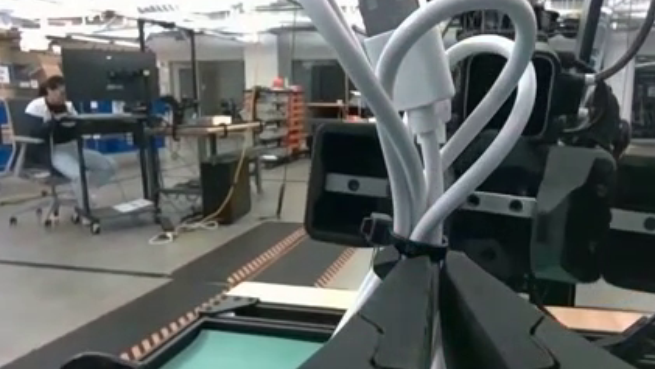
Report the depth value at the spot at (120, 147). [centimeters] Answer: 506.0 cm
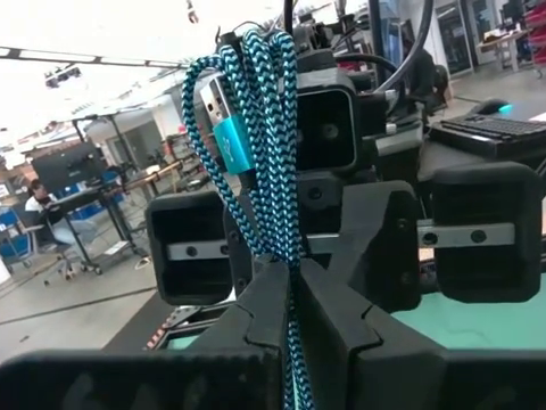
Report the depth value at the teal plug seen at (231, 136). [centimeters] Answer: 10.5 cm
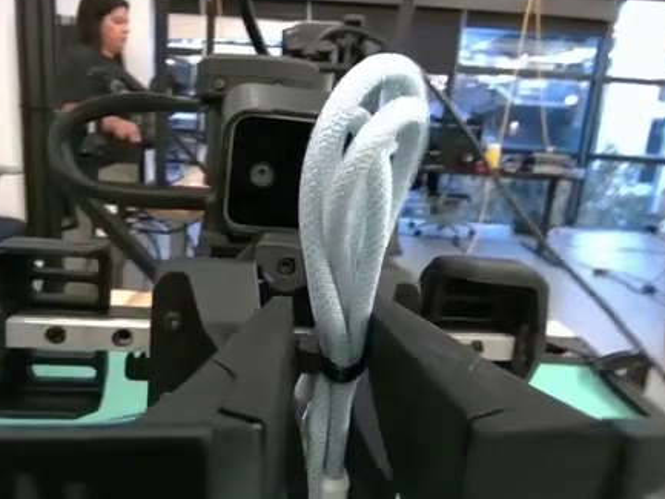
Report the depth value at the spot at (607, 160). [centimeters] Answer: 442.9 cm
